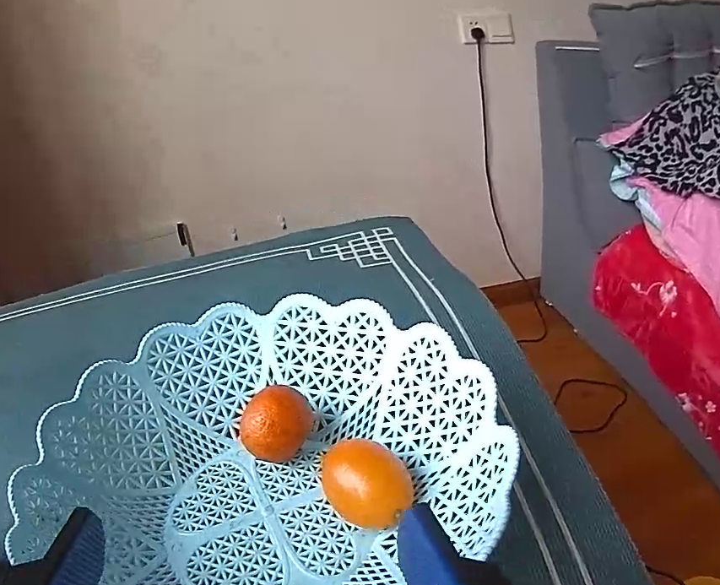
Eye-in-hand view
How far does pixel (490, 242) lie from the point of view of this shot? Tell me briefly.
1.67 m from the camera.
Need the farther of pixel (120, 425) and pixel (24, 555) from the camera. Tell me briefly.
Looks like pixel (120, 425).
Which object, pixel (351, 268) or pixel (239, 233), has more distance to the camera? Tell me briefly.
Probably pixel (239, 233).
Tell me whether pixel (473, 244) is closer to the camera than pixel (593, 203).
No
